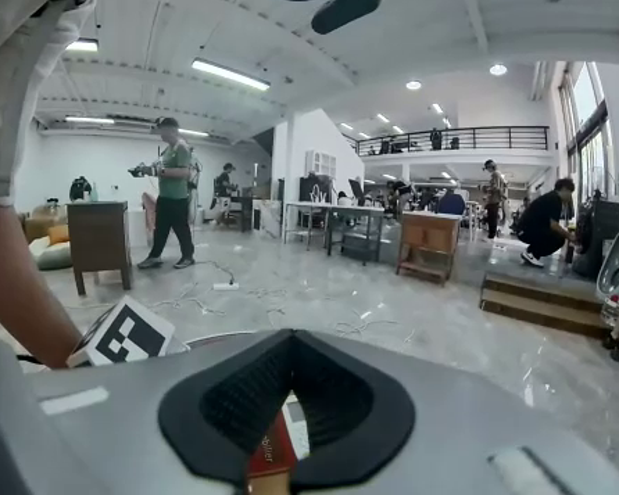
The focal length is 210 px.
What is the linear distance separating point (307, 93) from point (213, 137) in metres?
3.201

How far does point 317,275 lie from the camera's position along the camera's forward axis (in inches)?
94.18

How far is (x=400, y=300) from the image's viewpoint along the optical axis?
72.59 inches

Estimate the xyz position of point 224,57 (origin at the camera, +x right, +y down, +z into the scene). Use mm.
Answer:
(-1206, -2740, 2186)

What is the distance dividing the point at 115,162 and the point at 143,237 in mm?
3341

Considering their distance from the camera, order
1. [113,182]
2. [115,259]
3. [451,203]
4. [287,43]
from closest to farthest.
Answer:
[115,259] < [287,43] < [451,203] < [113,182]

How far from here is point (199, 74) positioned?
2532mm

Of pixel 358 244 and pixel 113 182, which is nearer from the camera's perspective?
pixel 358 244

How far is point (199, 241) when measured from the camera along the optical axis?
3578 mm

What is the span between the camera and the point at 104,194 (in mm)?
4096

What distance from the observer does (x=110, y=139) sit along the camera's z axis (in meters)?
3.791

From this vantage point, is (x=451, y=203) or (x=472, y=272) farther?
(x=451, y=203)

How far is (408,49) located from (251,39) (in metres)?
2.041

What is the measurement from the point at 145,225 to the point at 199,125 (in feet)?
10.465

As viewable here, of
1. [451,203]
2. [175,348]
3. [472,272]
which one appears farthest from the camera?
[451,203]

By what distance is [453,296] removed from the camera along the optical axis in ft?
6.292

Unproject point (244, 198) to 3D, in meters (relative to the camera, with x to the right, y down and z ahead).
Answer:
(-1.504, -1.127, 4.655)

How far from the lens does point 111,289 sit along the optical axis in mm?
1418

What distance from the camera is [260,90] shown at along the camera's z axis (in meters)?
3.231

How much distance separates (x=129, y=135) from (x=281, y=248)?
5.344 m

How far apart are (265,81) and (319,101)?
1.085m

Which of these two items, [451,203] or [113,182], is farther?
[113,182]

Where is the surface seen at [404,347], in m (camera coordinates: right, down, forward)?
(0.587, 0.620, 1.195)
